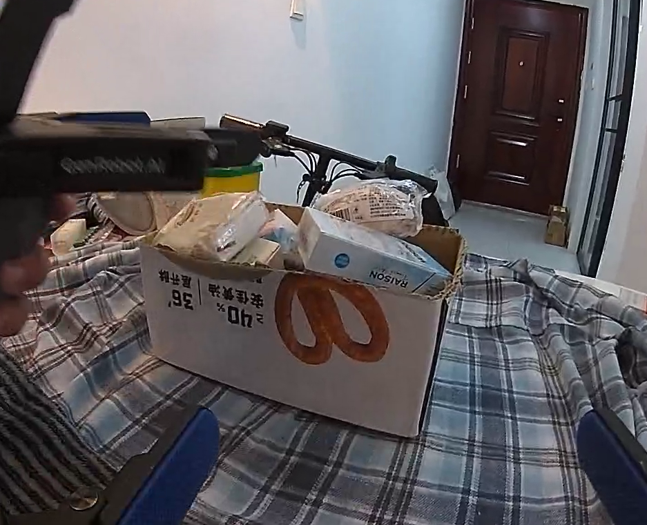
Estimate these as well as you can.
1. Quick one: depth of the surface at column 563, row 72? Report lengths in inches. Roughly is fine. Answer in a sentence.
The distance between the lens and the surface at column 563, row 72 is 128 inches.
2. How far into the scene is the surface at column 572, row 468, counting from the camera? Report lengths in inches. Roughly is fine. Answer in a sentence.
The surface at column 572, row 468 is at a depth of 8 inches.
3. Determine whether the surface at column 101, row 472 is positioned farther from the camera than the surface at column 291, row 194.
no
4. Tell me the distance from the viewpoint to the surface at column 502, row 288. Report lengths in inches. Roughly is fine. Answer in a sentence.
From the lens, the surface at column 502, row 288 is about 17 inches away.
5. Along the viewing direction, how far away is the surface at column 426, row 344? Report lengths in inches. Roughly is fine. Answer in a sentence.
Relative to the camera, the surface at column 426, row 344 sits at a depth of 8 inches.
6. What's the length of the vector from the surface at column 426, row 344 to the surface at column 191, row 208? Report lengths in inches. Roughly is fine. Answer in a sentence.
The estimated distance from the surface at column 191, row 208 to the surface at column 426, row 344 is 8 inches.
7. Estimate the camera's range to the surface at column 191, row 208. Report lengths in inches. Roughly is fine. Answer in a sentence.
The camera sees the surface at column 191, row 208 at a depth of 12 inches.
